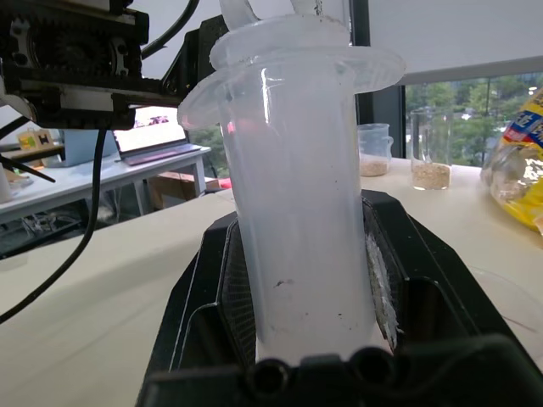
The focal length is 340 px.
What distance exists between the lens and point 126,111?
149 millimetres

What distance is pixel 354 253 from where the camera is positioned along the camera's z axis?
8.1 centimetres

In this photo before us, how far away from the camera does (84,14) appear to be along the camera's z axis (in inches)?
5.17

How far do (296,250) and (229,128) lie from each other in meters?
0.033

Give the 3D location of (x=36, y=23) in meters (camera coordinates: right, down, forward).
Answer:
(-0.085, -0.067, 0.122)

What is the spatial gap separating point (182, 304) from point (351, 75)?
0.064 metres

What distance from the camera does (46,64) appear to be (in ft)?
0.411

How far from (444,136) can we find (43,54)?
1.572 feet

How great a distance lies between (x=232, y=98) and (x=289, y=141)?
0.66 inches

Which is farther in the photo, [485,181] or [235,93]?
[485,181]

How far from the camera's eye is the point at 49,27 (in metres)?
0.125

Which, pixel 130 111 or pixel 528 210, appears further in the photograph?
pixel 528 210

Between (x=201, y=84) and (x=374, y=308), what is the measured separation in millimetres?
69

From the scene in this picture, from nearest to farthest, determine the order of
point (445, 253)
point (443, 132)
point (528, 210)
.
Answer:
point (445, 253) → point (528, 210) → point (443, 132)

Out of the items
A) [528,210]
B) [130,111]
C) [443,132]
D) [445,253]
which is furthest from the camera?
[443,132]

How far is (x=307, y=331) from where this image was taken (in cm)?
8.2

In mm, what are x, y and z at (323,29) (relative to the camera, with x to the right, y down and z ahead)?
(13, -41, 78)

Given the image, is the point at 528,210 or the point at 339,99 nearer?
the point at 339,99

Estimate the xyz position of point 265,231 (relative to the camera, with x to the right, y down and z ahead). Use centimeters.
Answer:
(0.0, 0.6, 7.9)

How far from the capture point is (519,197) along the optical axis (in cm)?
34.8

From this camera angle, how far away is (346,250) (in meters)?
0.080

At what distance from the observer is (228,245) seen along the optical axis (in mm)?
78

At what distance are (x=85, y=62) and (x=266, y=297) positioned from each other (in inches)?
4.69
